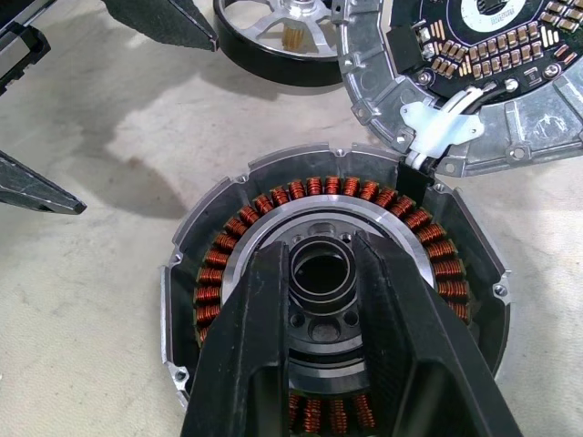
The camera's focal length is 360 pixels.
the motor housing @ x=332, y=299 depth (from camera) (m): 0.094
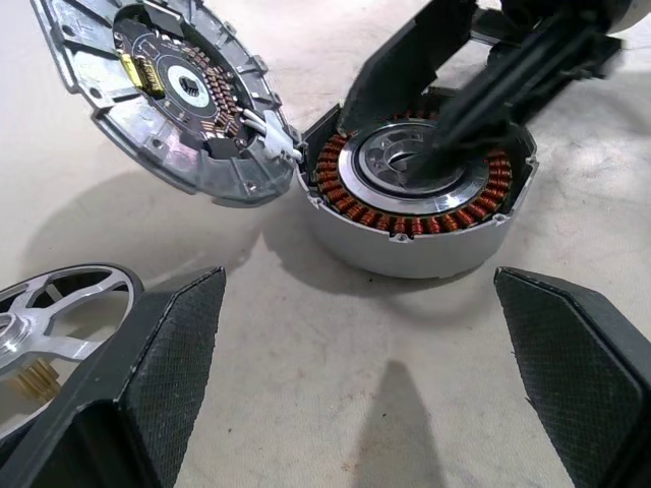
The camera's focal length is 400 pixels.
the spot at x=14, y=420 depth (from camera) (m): 0.122
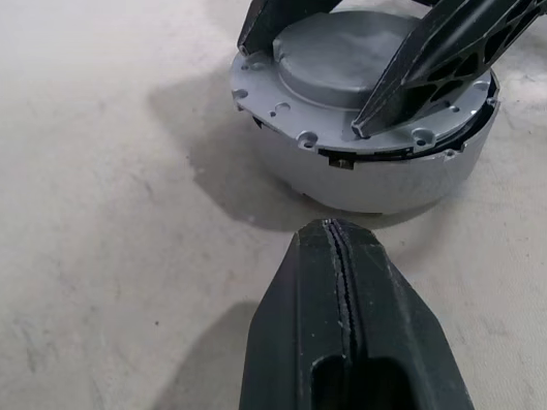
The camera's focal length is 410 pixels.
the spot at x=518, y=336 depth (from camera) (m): 0.121
